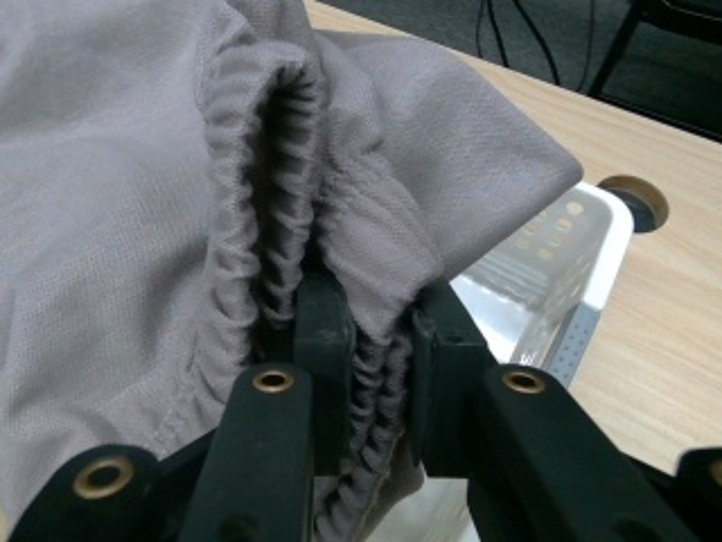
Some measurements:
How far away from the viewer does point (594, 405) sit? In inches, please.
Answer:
11.5
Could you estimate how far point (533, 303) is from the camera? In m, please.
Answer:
0.320
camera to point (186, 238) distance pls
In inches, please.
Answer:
4.7
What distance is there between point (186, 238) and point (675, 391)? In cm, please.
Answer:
29.6
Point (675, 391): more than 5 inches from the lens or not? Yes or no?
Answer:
yes
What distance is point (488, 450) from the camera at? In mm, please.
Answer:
72
